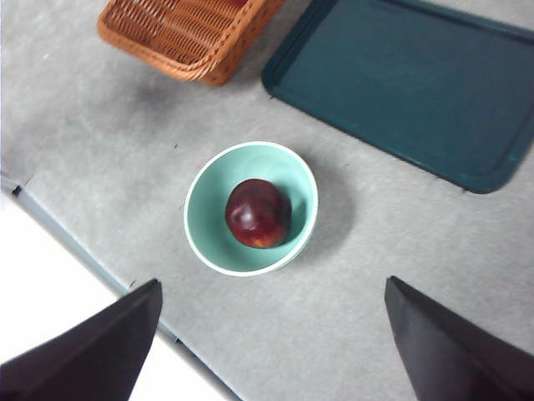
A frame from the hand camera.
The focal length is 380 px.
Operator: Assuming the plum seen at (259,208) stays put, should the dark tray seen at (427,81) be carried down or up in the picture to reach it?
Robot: down
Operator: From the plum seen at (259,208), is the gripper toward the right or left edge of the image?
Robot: right
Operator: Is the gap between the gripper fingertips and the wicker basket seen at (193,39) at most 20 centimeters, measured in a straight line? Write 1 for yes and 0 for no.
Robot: 0
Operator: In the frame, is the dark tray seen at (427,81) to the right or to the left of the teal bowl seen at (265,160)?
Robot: right
